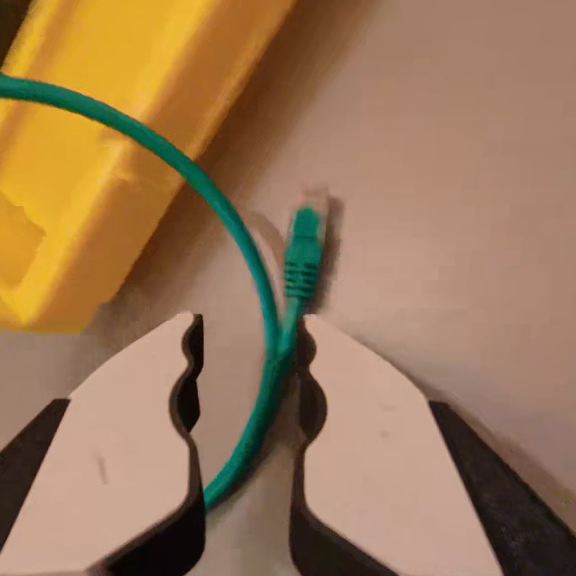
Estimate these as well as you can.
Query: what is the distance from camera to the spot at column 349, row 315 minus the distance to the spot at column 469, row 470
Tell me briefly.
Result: Around 84 millimeters deeper.
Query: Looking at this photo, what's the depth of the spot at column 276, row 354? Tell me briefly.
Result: Estimated at 158 millimeters.
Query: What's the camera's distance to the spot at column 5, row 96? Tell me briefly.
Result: It's roughly 136 millimeters from the lens.
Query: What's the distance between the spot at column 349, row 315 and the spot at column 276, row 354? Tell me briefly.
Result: About 29 millimeters, straight-line.
